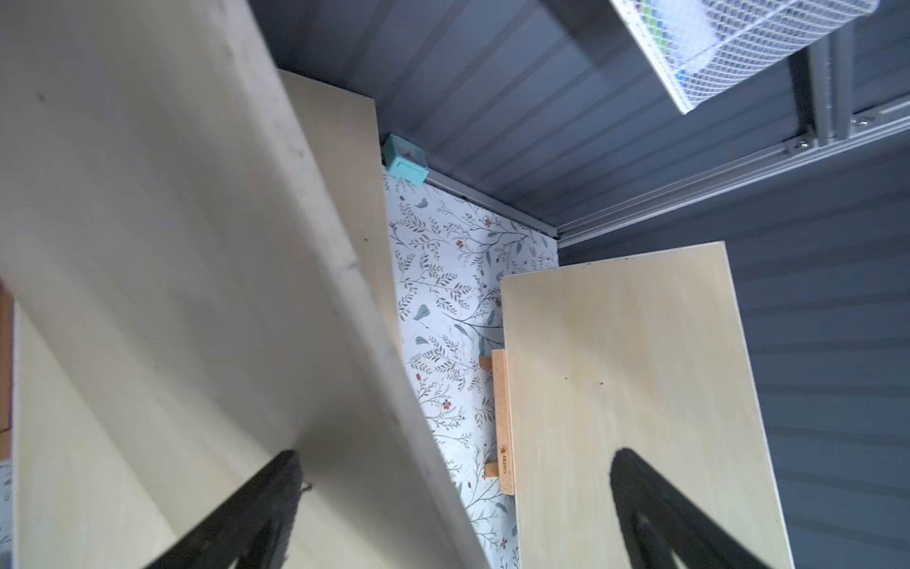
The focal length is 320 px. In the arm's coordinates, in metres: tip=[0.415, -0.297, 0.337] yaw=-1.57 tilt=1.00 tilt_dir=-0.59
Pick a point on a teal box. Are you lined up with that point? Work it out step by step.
Teal box: at (405, 159)
Spot straight below the gripper: (251, 415)
Error right in the picture ≈ 0.135 m
Error up in the picture ≈ 0.324 m
Picture right, in the arm's axes = (cos(yaw), sin(yaw)) = (cos(-1.57), sin(-1.57)) = (0.001, -1.000)
Picture up, in the arm's axes = (-sin(yaw), cos(yaw)) = (1.000, 0.001)
Move = error right · picture right + error up · picture up = 0.135 · (0.001, -1.000) + 0.324 · (1.000, 0.001) = (0.324, -0.135) m
New position = tip + move = (0.415, -0.297) + (0.324, -0.135) = (0.739, -0.432) m
Distance to move = √(0.324² + (-0.135)²) = 0.351 m
Lined up (within 0.02 m)? 0.351 ≥ 0.02, so no
